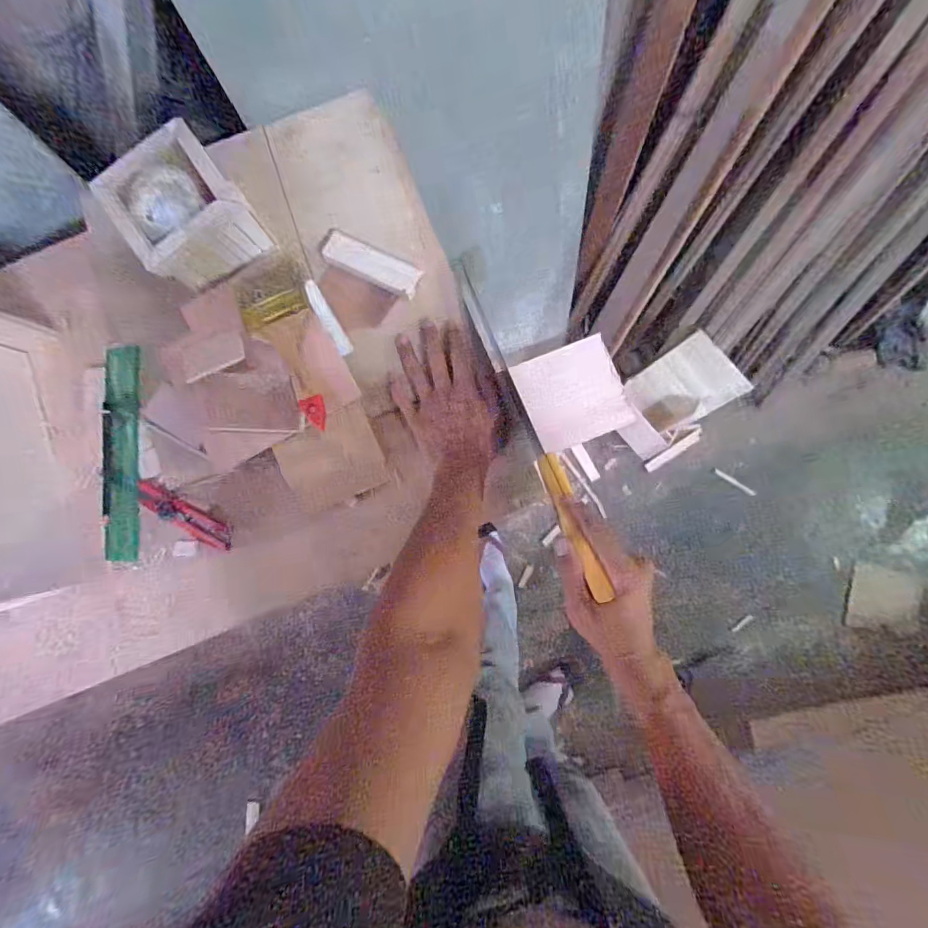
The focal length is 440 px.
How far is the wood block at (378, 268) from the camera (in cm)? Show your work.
Edges: (322, 241), (418, 286)
Actual size parallel to the image plane ≈ 12.4 cm
Size in pixels = √((418 − 322)² + (286 − 241)²) = 106 px
Distance = focal length × actual size / size in pixels = 440 × 12.4 / 106 = 51.5 cm
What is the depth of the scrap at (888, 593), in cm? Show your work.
Edges: (846, 597), (923, 597)
Actual size parallel to the image plane ≈ 21.2 cm
Size in pixels = 923 − 846 = 77 px
Distance = focal length × actual size / size in pixels = 440 × 21.2 / 77 = 121.1 cm
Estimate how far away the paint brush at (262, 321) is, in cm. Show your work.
Edges: (275, 260), (320, 430)
Actual size parallel to the image plane ≈ 18.5 cm
Size in pixels = √((320 − 275)² + (430 − 260)²) = 176 px
Distance = focal length × actual size / size in pixels = 440 × 18.5 / 176 = 46.2 cm
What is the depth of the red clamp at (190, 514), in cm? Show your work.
Edges: (137, 486), (232, 544)
Actual size parallel to the image plane ≈ 13.1 cm
Size in pixels = √((232 − 137)² + (544 − 486)²) = 111 px
Distance = focal length × actual size / size in pixels = 440 × 13.1 / 111 = 51.9 cm
